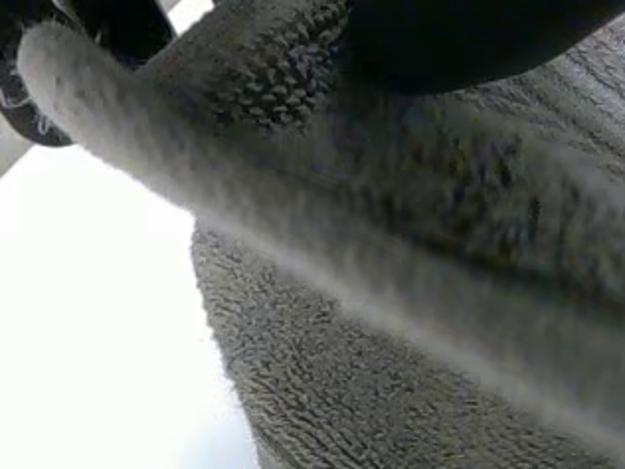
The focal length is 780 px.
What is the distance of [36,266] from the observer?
0.435 m

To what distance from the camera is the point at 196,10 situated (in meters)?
0.598

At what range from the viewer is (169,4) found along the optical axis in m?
0.650

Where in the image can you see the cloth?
(295,80)

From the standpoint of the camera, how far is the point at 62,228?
45.0 centimetres
